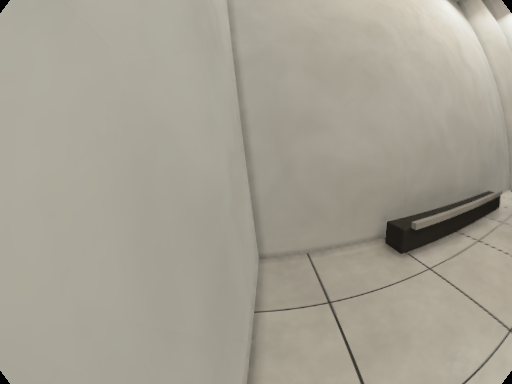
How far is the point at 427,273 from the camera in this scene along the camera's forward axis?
0.481 meters

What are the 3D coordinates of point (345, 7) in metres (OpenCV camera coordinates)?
(0.602, -1.241, 0.719)

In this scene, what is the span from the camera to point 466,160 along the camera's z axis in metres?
0.789

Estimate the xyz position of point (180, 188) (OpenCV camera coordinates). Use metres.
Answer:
(-0.081, -0.004, 0.191)

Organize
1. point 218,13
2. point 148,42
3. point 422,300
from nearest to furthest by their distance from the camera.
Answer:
point 148,42 → point 422,300 → point 218,13

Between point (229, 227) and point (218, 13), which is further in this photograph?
point (218, 13)

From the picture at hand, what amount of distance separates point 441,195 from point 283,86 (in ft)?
4.156

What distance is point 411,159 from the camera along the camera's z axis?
83.7 cm

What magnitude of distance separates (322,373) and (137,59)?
0.614 metres

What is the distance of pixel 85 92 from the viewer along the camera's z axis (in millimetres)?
64

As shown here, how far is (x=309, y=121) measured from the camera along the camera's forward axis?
853mm

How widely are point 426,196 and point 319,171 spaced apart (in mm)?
793

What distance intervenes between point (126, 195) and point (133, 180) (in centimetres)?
1.4

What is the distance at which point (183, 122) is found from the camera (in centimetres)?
21.0

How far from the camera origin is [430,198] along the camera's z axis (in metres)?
0.855

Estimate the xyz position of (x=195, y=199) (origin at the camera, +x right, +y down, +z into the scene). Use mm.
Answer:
(-77, 9, 230)

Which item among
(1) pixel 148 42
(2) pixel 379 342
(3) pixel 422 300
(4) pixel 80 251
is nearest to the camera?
(4) pixel 80 251

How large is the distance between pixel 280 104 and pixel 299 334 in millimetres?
941

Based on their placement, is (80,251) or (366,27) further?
(366,27)

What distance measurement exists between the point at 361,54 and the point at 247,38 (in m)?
0.670

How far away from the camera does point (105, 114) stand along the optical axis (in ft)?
0.275

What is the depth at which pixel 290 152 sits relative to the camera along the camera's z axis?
87.8 centimetres

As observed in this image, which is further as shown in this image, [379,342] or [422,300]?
[422,300]
